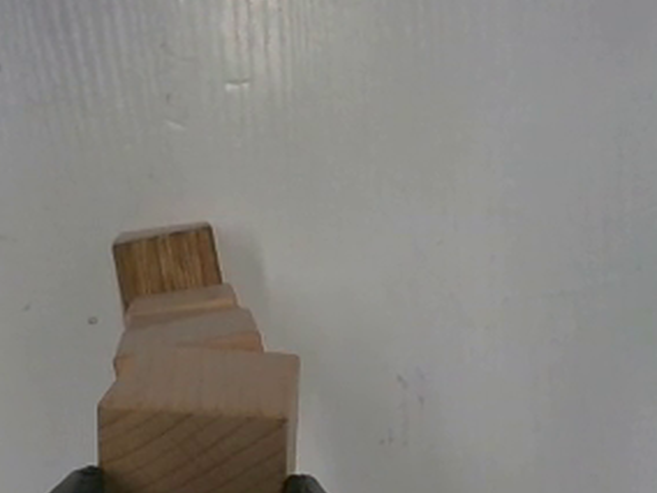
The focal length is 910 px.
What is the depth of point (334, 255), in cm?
31.0
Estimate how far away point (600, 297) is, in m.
0.317
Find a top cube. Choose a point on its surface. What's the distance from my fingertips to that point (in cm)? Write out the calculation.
Where the fingertips would meet: pixel (195, 490), depth ~ 14.9 cm
Top cube: pixel (195, 447), depth ~ 14.2 cm
Forward = object depth - fingertip depth = 14.2 - 14.9 = -0.7 cm
Right of the fingertips ~ 0.0 cm
Down from the fingertips ~ -0.7 cm
Distance = sqrt(forward**2 + right**2 + down**2) = sqrt((-0.7)**2 + 0.0**2 + (-0.7)**2) = 1.0 cm
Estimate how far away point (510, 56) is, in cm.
29.6
